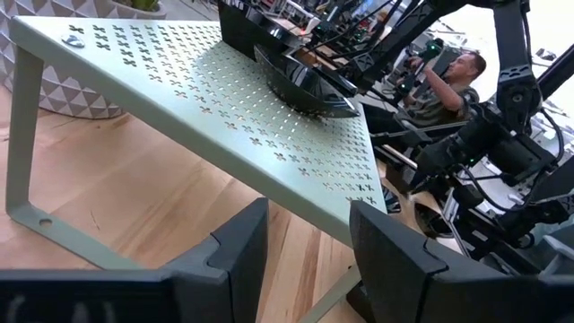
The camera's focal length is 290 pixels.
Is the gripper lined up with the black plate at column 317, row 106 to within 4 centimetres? Yes.
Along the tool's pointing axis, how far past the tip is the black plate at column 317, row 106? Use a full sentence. Along where the gripper points, the separation between its tips and the black plate at column 317, row 106 is 12.2 centimetres.
